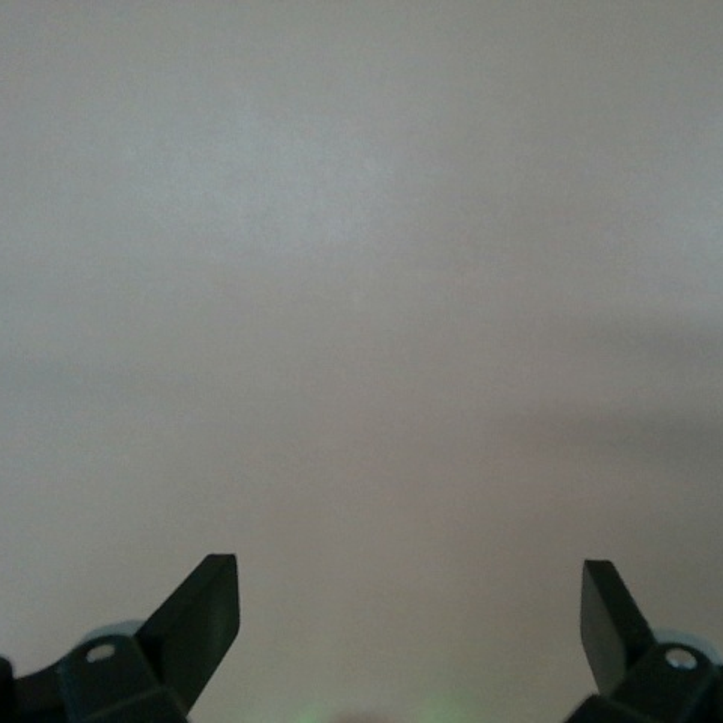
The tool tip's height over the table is 0.435 meters.
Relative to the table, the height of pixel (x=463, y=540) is 0.000 meters.
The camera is 0.583 meters above the table.
